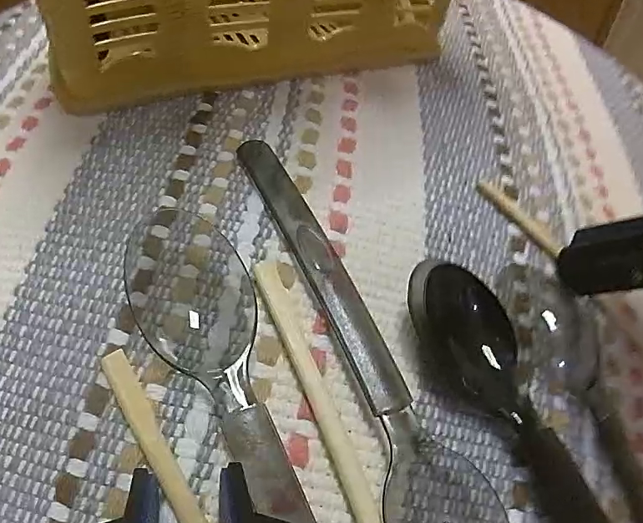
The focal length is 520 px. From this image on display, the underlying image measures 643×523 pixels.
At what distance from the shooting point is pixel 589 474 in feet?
0.468

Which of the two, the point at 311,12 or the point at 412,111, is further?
the point at 412,111

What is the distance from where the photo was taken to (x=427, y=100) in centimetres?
22.7

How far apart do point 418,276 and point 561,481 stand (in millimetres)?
76

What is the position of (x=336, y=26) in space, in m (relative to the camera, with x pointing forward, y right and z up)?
(0.209, 0.012, 0.103)

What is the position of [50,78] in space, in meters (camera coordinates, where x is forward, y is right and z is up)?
(0.195, -0.112, 0.086)

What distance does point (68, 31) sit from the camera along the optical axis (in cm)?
15.7

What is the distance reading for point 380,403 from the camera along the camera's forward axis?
0.139m

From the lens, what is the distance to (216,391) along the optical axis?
0.441 ft

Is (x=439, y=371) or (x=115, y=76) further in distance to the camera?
(x=115, y=76)

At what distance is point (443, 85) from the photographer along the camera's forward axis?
23.7cm

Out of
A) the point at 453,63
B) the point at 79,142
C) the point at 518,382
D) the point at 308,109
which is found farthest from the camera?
the point at 453,63

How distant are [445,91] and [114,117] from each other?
15.0cm

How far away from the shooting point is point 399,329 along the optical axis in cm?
15.7

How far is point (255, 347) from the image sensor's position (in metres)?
0.144

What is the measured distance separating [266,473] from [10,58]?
0.225 m

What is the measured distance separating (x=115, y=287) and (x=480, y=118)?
177 mm

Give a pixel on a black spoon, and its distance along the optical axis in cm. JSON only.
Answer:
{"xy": [473, 325], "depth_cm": 14.4}
